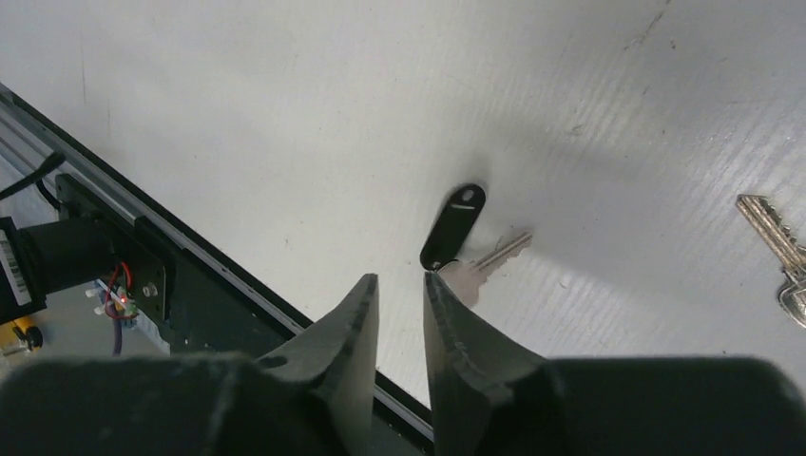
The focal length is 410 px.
> By how much, and which way, is the small silver key near (466, 275) off to the side of the gripper (mm)? A rough figure will do.
32 mm right or so.
> How far forward along the tool axis does the small silver key near (466, 275) sit relative to the gripper's fingertips (mm)? A rough figure will do.
I'd say 32 mm.
